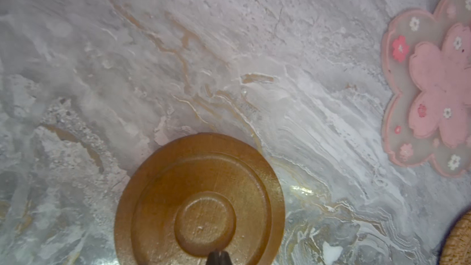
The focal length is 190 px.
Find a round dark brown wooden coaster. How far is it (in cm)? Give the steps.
Pixel: (170, 209)
Endpoints: (115, 247), (282, 192)
Size in pixels = sqrt((282 - 115)**2 + (247 - 192)**2) = 176 px
True size ~ 11.1 cm
Depth = focal length * true size / size in pixels = 190 * 11.1 / 176 = 12.0 cm
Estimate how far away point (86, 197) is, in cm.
11.2
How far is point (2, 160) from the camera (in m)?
0.101
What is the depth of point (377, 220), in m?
0.166
